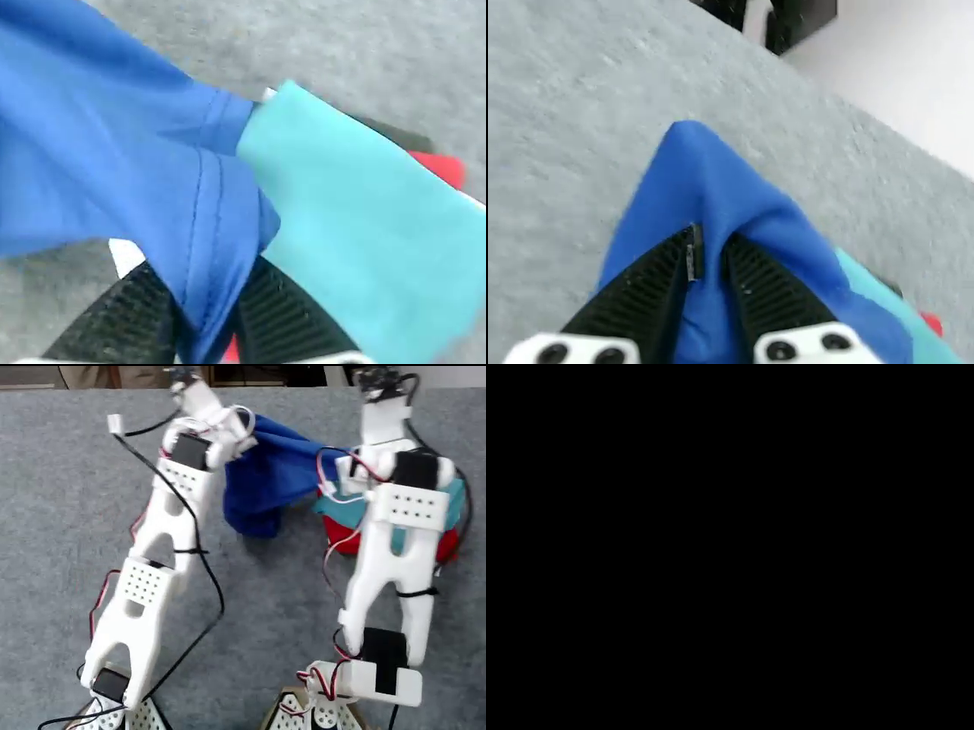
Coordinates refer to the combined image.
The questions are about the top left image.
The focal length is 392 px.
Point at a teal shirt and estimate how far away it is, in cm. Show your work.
Position in the image: (369, 250)
Edge pixels: (253, 115), (471, 324)
Size in pixels = sqrt((471 - 253)^2 + (324 - 115)^2) = 302 px
Actual size: about 17.4 cm
Depth = focal length * actual size / size in pixels = 392 * 17.4 / 302 = 22.6 cm
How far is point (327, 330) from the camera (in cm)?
9.1
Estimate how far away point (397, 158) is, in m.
0.239
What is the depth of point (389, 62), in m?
0.311
